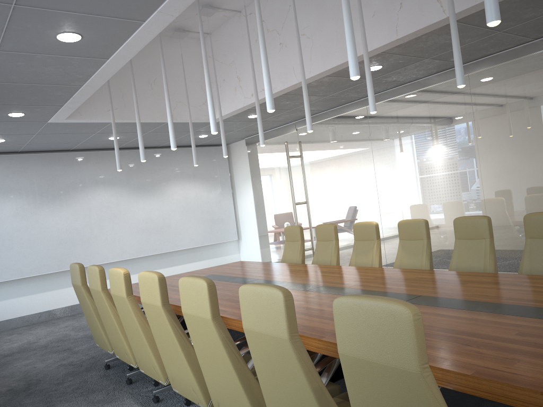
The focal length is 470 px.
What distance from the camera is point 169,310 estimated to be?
371 cm

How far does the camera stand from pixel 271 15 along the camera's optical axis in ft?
23.1

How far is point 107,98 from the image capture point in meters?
7.59

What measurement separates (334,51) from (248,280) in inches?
124

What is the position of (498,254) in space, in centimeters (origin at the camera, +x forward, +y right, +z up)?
(688, 331, -74)

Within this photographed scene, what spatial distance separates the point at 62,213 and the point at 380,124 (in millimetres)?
6694

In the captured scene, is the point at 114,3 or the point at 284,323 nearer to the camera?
the point at 284,323

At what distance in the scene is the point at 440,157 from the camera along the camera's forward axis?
7465 millimetres

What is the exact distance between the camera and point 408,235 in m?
5.95

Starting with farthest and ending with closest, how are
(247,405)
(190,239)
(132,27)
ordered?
(190,239), (132,27), (247,405)

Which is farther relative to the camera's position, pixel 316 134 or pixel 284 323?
pixel 316 134

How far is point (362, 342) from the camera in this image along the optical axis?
1957 millimetres

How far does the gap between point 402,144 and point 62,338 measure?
6.64 metres

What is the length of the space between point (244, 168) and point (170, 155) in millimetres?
1879

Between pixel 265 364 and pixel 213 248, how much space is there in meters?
9.60

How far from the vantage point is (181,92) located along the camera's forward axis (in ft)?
27.5

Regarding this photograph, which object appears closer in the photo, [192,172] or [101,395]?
[101,395]

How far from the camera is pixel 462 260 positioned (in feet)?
17.4

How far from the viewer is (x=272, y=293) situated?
2451 mm

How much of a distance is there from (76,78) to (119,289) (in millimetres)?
2484

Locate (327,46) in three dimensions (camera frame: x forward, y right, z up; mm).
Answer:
(6188, 736, 2069)

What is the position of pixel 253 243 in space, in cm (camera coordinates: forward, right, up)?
(1203, -45, -102)

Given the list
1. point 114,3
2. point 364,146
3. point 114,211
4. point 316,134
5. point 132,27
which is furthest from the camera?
point 114,211
